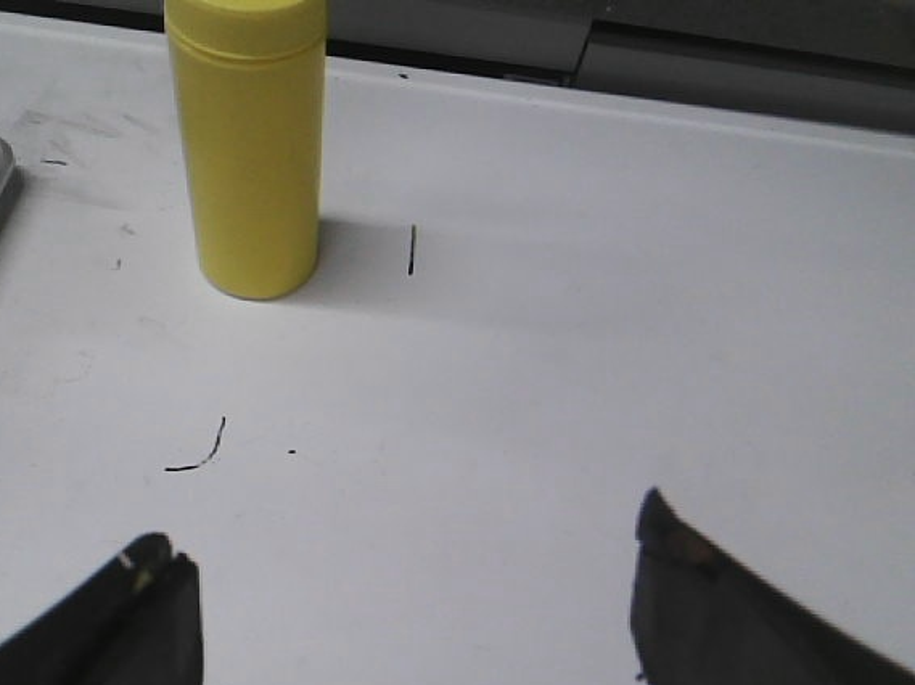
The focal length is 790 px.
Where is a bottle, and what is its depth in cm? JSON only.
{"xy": [248, 57], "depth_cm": 29.4}
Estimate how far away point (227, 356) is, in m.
0.39
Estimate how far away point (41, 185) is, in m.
0.44
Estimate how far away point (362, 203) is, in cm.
46.6
